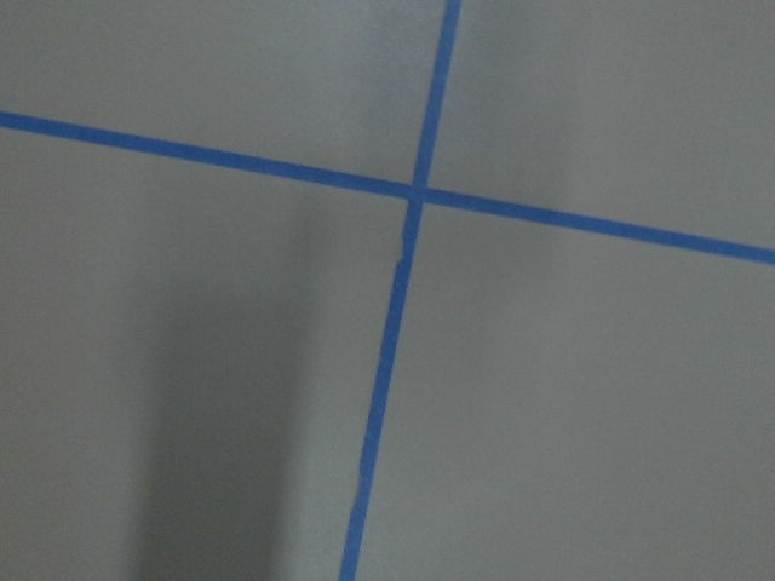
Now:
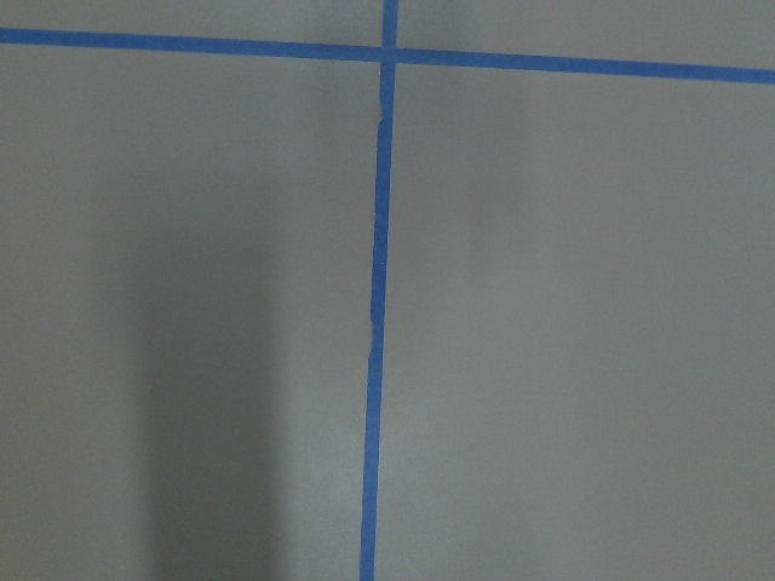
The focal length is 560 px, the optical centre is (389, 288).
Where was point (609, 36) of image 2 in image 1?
[638, 203]
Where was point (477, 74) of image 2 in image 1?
[503, 223]
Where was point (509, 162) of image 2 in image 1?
[524, 314]
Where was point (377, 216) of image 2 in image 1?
[385, 351]
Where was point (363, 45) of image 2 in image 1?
[394, 181]
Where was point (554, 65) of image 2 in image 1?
[580, 224]
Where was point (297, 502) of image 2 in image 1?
out of view
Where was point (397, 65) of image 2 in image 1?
[425, 205]
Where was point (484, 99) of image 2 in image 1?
[507, 249]
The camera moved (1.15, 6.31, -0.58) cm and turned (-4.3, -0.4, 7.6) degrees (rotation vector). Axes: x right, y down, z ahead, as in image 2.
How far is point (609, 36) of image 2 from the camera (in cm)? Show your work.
Same point in image 1: (638, 203)
Lens distortion: small
Without the rotation = (638, 203) rotated by (4.3, 0.4, -7.6) degrees = (630, 126)
Disparity in y = 126 − 36 = 90 px
Pixels from centre = 126 − 288 = -162 px
Depth = (focal length × move down − pixels from centre × move ahead) / disparity = (560 × 6.31 − (-162) × (-0.58)) / 90 = (3533.6 − 93.96) / 90 = 3439.64 / 90 = 38.2 cm
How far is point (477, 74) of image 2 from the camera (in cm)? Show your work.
Same point in image 1: (503, 223)
Lens distortion: small
Without the rotation = (503, 223) rotated by (4.3, 0.4, -7.6) degrees = (496, 165)
Disparity in y = 165 − 74 = 91 px
Pixels from centre = 165 − 288 = -123 px
Depth = (focal length × move down − pixels from centre × move ahead) / disparity = (560 × 6.31 − (-123) × (-0.58)) / 91 = (3533.6 − 71.34) / 91 = 3462.26 / 91 = 38.0 cm
